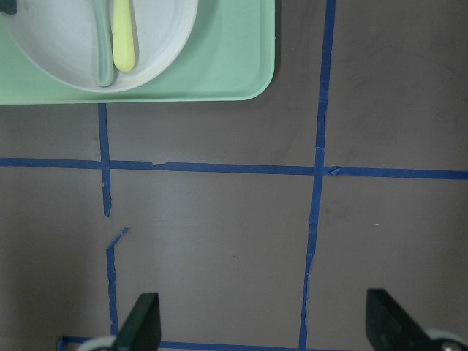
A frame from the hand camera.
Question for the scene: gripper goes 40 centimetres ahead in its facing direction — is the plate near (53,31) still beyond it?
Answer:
nope
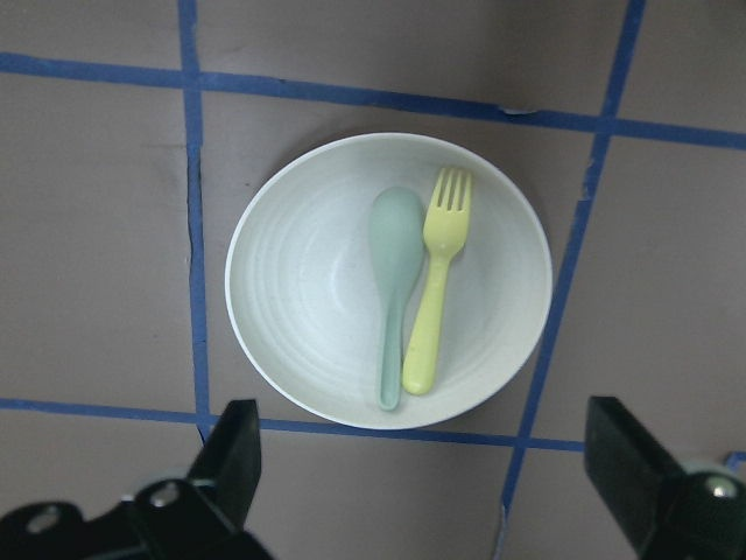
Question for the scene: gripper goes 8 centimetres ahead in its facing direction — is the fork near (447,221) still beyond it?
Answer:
yep
